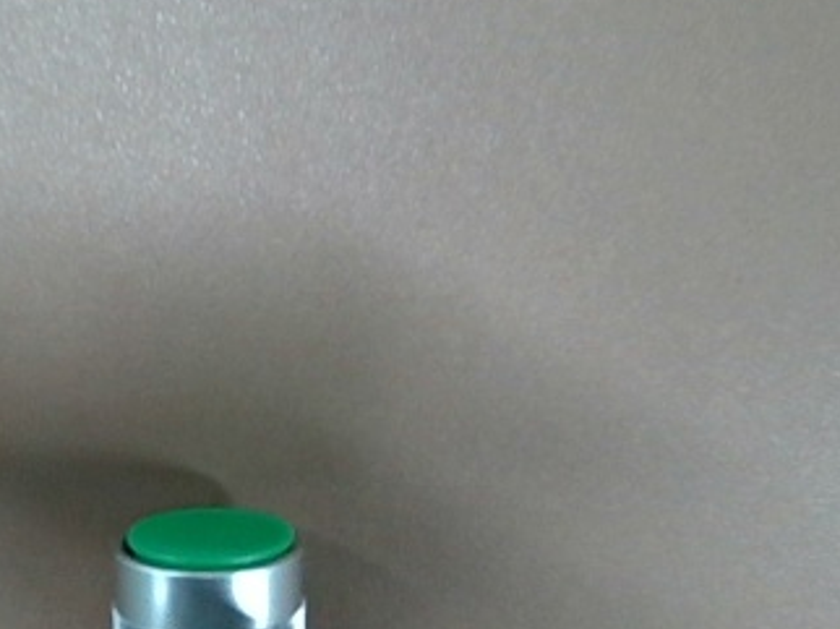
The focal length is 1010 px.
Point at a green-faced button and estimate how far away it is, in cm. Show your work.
Pixel: (204, 541)
Endpoints: (126, 538), (296, 538)
Size in pixels = 296 − 126 = 170 px
Physical size ≈ 2.3 cm
Depth = focal length × physical size / size in pixels = 1010 × 2.3 / 170 = 13.7 cm
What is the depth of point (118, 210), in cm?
14.5
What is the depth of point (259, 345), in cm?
15.1
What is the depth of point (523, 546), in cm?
16.1
